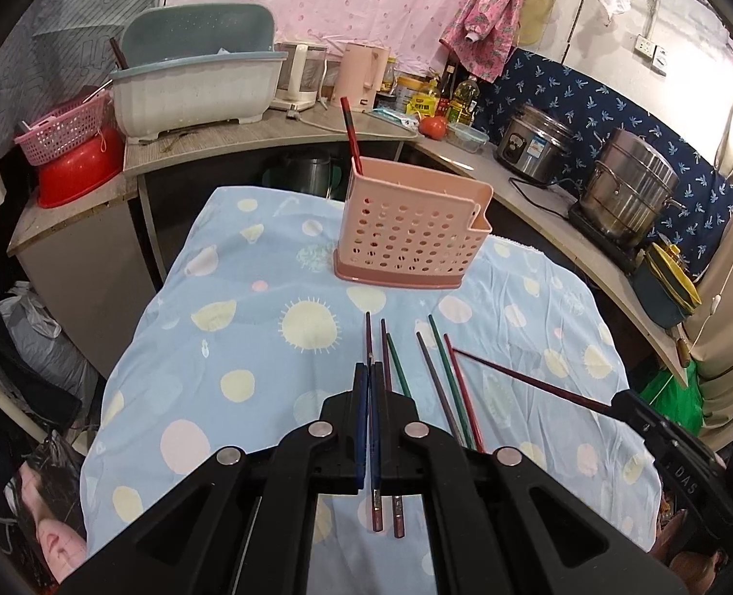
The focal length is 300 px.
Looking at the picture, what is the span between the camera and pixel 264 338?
29.4 centimetres

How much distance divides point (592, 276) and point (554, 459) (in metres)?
0.512

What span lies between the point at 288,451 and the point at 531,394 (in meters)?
0.351

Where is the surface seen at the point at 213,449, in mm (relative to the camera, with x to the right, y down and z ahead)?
(-131, 130, 207)

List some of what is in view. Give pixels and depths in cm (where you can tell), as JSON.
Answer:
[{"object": "dark red chopstick", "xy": [529, 379], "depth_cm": 33.1}, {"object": "grey dish tub", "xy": [194, 91], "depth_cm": 42.3}, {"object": "cloth-covered table", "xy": [252, 347], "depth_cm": 28.3}, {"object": "pink perforated utensil holder", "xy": [412, 231], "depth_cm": 33.9}, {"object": "red bowl", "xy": [78, 164]}]

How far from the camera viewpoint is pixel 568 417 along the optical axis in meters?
0.302

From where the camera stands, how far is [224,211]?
1.362 feet

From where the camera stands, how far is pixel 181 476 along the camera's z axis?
0.588 feet

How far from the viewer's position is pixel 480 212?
37.9 centimetres

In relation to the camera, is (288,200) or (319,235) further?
(288,200)

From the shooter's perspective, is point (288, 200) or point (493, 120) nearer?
point (288, 200)

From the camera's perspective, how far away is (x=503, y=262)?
476 mm

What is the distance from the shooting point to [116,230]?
461 mm

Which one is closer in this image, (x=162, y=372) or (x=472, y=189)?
(x=162, y=372)

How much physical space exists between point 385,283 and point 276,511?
0.353m

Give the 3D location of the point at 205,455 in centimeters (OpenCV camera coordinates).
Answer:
(-13.7, 13.4, 20.1)

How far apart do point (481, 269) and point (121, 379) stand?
51.2cm

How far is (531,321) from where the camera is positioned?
41.5cm
